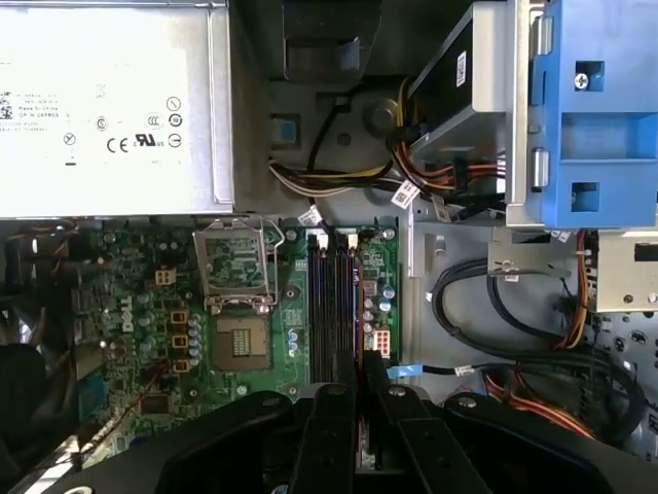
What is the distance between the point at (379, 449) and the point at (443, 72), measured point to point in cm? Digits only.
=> 16.3
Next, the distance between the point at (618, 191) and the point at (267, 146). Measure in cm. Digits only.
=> 20.2
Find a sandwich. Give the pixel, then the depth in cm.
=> no sandwich in view
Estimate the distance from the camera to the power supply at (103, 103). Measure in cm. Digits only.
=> 15.0
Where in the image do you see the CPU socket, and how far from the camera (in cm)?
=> (242, 341), 30.4 centimeters
